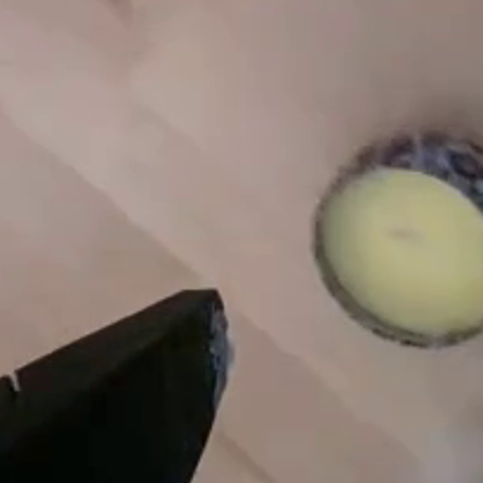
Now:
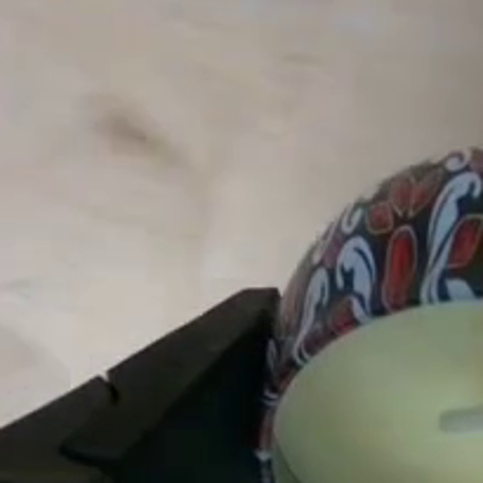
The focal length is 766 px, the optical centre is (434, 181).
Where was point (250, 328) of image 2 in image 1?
on the gripper
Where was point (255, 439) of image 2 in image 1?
on the gripper
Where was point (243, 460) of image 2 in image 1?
on the gripper
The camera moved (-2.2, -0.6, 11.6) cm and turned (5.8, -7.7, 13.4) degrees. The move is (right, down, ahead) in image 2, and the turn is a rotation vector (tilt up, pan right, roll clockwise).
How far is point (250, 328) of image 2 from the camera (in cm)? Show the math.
Same point in image 1: it moves with the camera, so can't triangulate
Depth by eye ~ 8.7 cm
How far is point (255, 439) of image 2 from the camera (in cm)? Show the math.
Same point in image 1: it moves with the camera, so can't triangulate
Depth by eye ~ 8.8 cm
